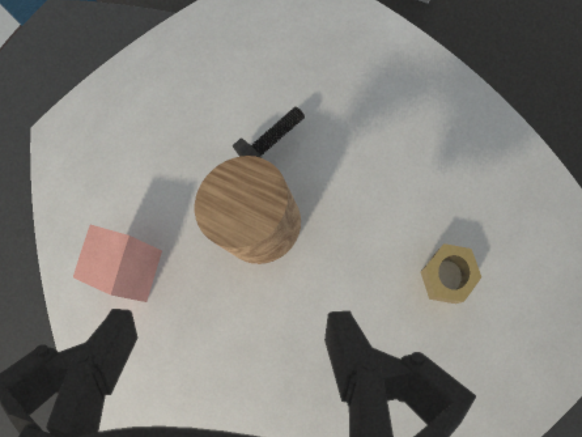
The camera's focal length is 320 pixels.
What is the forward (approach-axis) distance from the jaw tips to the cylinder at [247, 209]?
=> Approx. 0.08 m.
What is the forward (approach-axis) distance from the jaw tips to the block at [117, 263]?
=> Approx. 0.09 m.
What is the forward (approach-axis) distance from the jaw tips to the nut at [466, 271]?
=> Approx. 0.05 m.
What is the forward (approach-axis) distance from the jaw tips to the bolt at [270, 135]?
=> Approx. 0.14 m.
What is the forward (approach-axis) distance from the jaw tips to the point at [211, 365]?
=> Approx. 0.07 m.
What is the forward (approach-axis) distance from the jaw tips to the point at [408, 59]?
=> Approx. 0.17 m.
